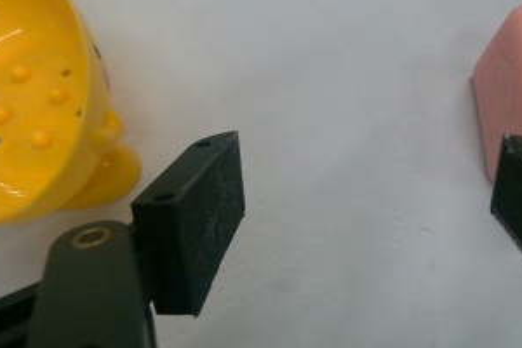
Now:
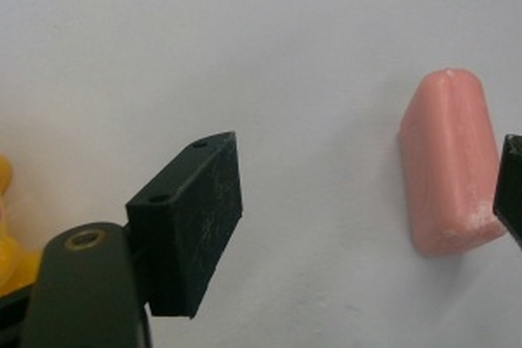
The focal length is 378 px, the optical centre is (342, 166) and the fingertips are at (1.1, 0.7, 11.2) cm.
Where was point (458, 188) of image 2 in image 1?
out of view
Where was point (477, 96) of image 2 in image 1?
out of view
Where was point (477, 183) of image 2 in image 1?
out of view
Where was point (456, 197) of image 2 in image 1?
out of view
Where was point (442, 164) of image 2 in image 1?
out of view
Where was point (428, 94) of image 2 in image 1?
[518, 24]
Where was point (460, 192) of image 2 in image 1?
out of view
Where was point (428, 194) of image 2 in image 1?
[517, 113]
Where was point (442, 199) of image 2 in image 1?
out of view
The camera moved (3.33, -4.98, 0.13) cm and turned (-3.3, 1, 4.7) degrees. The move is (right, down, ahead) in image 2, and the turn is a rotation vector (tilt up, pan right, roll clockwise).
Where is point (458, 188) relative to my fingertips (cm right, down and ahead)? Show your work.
Same point in image 1: out of view, so can't triangulate
Depth by eye: about 14.7 cm
Right of the camera = (x - centre x) * depth / focal length = (458 - 342) * 14.7 / 378 = 4.5 cm
Down from the camera = (y - centre y) * depth / focal length = (188 - 166) * 14.7 / 378 = 0.9 cm
From the fingertips = (right, down, depth) - fingertips = (4.5, 0.9, 14.7) - (1.1, 0.7, 11.2) = (3.4, 0.2, 3.5) cm
Is that point where the fingertips would close? no
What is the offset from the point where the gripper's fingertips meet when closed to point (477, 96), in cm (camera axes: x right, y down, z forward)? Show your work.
Same point in image 1: out of view, so can't triangulate
Depth by eye: about 16.3 cm
Right of the camera = (x - centre x) * depth / focal length = (477 - 342) * 16.3 / 378 = 5.8 cm
Down from the camera = (y - centre y) * depth / focal length = (96 - 166) * 16.3 / 378 = -3.0 cm
From the fingertips = (right, down, depth) - fingertips = (5.8, -3.0, 16.3) - (1.1, 0.7, 11.2) = (4.7, -3.7, 5.1) cm
Is that point where the fingertips would close? no
